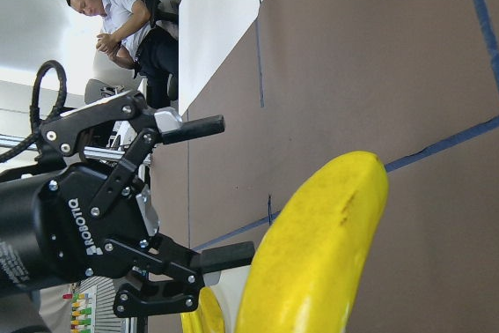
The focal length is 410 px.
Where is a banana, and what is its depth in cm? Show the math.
Position in the image: (308, 261)
Endpoints: (252, 263), (356, 293)
Size in the image = √((356 - 252)² + (293 - 263)²) = 108 px
Real size ≈ 3.9 cm
Depth = focal length · real size / size in the image = 410 · 3.9 / 108 = 14.8 cm
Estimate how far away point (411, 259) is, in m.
0.420
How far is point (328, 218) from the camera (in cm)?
15.2
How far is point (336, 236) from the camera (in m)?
0.145
